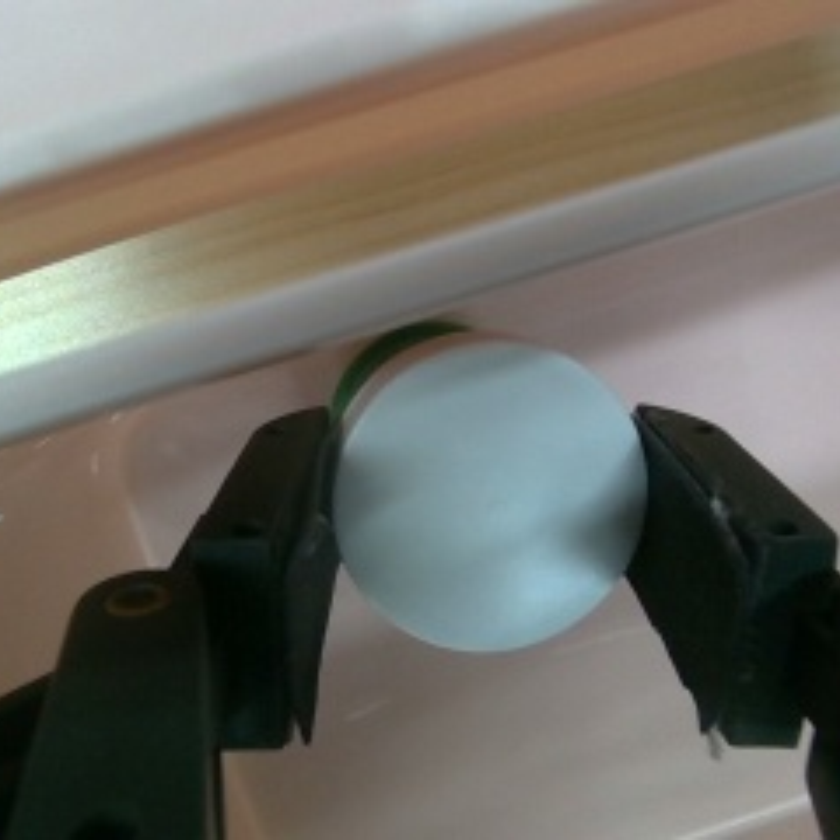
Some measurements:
The round white cylinder seen at (491,526) has a width of 3.8 cm.
Looking through the camera, the round white cylinder seen at (491,526) is about 9.3 cm away.
